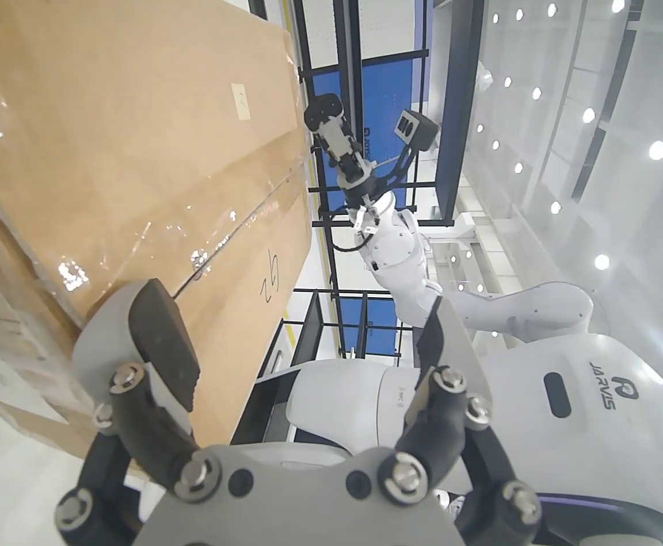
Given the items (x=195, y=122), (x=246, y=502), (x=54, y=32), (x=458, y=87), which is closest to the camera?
(x=246, y=502)

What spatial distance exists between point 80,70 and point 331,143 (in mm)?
368

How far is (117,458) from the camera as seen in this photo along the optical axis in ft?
0.215

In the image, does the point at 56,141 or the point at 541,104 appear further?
the point at 541,104

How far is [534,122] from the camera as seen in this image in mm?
4739

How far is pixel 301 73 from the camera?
102.20 inches

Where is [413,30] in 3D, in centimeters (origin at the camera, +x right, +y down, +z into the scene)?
(66.7, -196.4, 230.3)

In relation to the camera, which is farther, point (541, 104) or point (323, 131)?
point (541, 104)

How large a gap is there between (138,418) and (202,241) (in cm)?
12.0

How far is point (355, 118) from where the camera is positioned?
1129 mm

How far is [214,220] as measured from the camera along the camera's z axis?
0.578 feet

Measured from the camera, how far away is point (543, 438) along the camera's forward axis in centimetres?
36.1

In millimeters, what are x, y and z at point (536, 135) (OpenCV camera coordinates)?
(3320, -2221, 4720)

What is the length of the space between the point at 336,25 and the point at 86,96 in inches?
34.60

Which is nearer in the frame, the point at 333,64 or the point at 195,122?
the point at 195,122

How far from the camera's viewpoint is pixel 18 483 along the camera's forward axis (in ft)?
0.573

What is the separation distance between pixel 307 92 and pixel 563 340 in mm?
2944

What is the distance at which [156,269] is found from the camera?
0.401 ft

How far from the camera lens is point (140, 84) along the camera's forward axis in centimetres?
11.3

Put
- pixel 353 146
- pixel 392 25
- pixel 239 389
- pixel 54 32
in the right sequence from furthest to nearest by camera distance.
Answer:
1. pixel 392 25
2. pixel 353 146
3. pixel 239 389
4. pixel 54 32

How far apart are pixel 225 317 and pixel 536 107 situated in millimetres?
6238

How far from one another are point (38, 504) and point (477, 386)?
1.192 feet

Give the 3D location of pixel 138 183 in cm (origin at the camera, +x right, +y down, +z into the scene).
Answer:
(-8.5, -4.0, 11.4)
